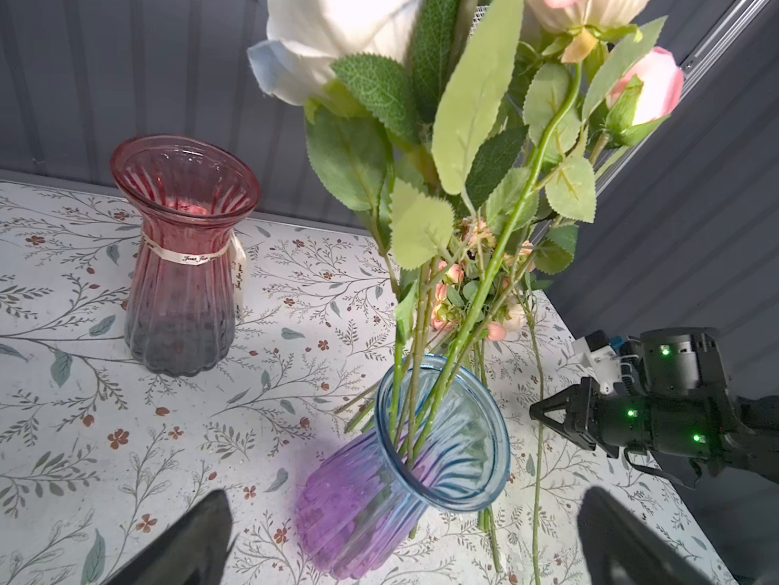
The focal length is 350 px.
hand lateral shift for the red vase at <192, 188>: left 0.19 metres
the pink rose at <662, 78> side-to-side offset from the fingertips: right 0.17 metres
required vertical TCP shift to the pink rose at <662, 78>, wrist frame: up 0.11 metres
